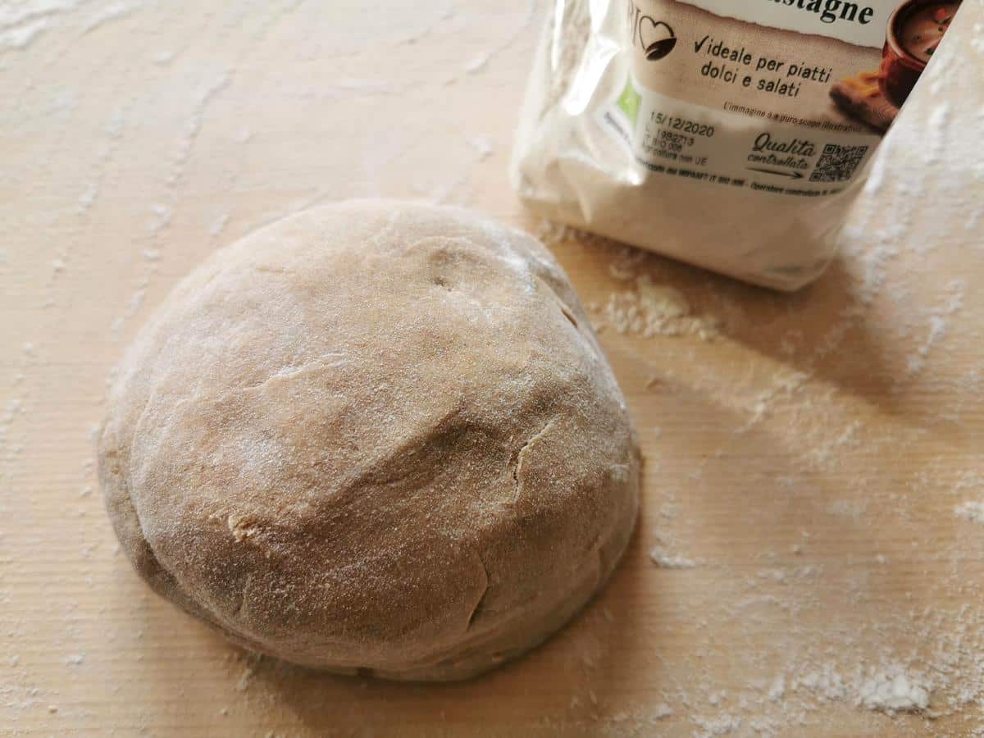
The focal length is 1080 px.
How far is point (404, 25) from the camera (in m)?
0.435
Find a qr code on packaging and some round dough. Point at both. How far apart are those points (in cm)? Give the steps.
Qr code on packaging: pixel (838, 162), depth ≈ 32.2 cm
Round dough: pixel (375, 444), depth ≈ 27.3 cm
Offset in the image plane ≈ 15.5 cm
Depth offset = 32.2 − 27.3 = 4.9 cm
Total distance = √(offset in the image plane² + depth offset²) = √(15.5² + 4.9²) = 16.3 cm
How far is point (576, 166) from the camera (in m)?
0.359
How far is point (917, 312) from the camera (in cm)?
37.1
